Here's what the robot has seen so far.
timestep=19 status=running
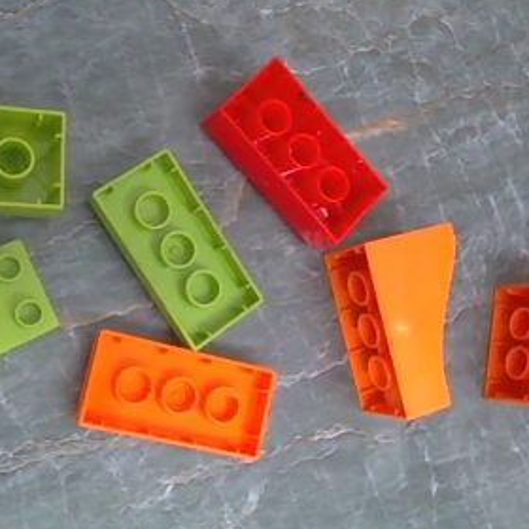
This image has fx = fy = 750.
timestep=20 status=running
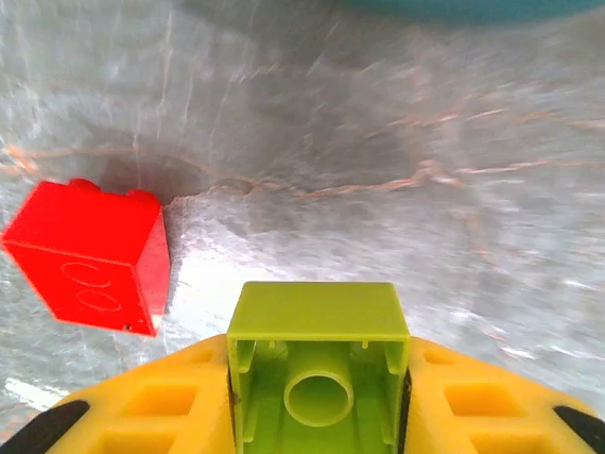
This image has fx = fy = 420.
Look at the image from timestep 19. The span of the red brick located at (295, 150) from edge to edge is 37 mm.
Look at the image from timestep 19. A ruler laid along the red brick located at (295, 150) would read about 64 mm.
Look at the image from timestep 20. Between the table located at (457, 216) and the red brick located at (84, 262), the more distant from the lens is the table.
